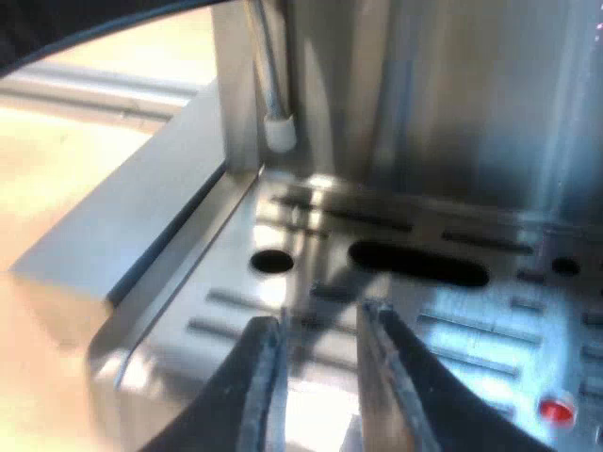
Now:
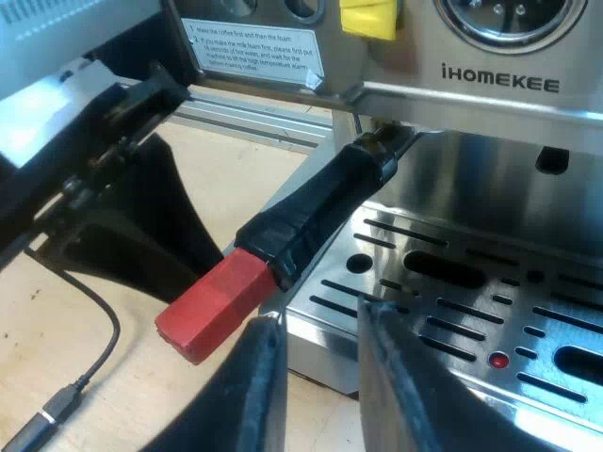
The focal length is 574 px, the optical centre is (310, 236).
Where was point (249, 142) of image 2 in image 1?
[79, 121]
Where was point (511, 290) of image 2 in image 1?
[536, 292]
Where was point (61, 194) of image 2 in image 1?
out of view
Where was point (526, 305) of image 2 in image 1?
[568, 314]
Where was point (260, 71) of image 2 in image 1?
out of view
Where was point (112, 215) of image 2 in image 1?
out of view
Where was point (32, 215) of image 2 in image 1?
out of view
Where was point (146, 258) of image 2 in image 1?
out of view
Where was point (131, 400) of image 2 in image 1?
out of view
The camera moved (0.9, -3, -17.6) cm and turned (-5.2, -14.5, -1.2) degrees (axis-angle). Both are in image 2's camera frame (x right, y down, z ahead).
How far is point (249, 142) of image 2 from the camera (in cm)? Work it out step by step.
In image 1: (79, 121)
Lens distortion: small
With the camera's turn undone = (79, 121) rotated by (5.2, 14.5, 1.2) degrees = (235, 72)
Shift in y = 72 - 142 = -70 px
Pixels from centre = 72 - 236 = -164 px
Depth = (focal length · move down - pixels from centre · move ahead) / shift = (574 · (-3) - (-164) · (-17.6)) / (-70) = (-1722 - 2886.4) / (-70) = -4608.4 / (-70) = 65.8 cm
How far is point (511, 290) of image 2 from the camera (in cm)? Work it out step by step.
In image 1: (536, 292)
Lens distortion: small
With the camera's turn undone = (536, 292) rotated by (5.2, 14.5, 1.2) degrees = (724, 251)
Shift in x = 724 - 511 = 213 px
Pixels from centre = 724 - 310 = 414 px
Depth = (focal length · move right - pixels from centre · move ahead) / shift = (574 · 0.9 - 414 · (-17.6)) / 213 = (516.6 - (-7286.4)) / 213 = 7803 / 213 = 36.6 cm
